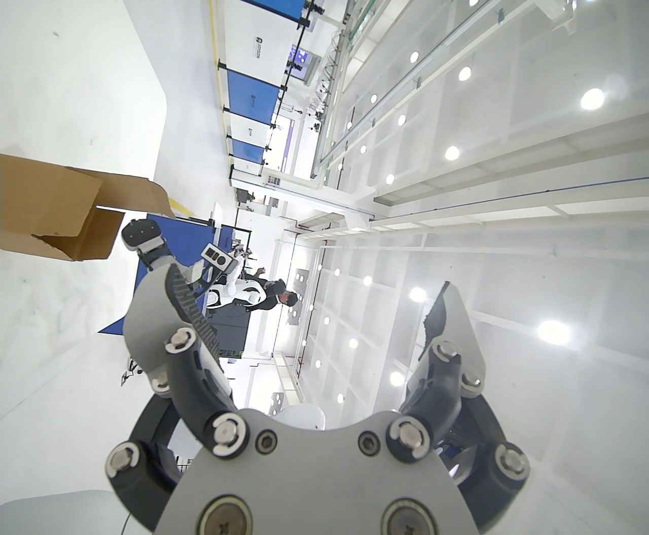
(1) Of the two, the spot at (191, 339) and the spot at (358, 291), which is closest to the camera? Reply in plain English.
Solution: Of the spot at (191, 339) and the spot at (358, 291), the shallower in depth is the spot at (191, 339).
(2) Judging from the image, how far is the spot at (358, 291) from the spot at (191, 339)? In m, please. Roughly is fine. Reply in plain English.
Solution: In the real scene, the spot at (358, 291) and the spot at (191, 339) are separated by 6.5 meters, point to point.
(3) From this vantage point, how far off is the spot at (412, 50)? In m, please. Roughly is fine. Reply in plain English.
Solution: As far as I can tell, the spot at (412, 50) is 4.3 meters from the camera.
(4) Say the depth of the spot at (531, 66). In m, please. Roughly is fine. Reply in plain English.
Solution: The range from the camera to the spot at (531, 66) is 2.6 meters.
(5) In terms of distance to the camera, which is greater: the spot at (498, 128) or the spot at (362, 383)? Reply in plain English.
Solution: Ranking the spot at (498, 128) and the spot at (362, 383) by depth, the farther comes out as the spot at (362, 383).
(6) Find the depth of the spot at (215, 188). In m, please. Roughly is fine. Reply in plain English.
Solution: The distance between the lens and the spot at (215, 188) is 5.3 meters.
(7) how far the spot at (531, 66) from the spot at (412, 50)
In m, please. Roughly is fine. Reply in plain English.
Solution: distance from the spot at (531, 66) to the spot at (412, 50) is roughly 2.6 meters
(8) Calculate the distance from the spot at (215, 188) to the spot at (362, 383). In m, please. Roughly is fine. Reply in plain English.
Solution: As the crow flies, the spot at (215, 188) to the spot at (362, 383) is 5.7 meters.
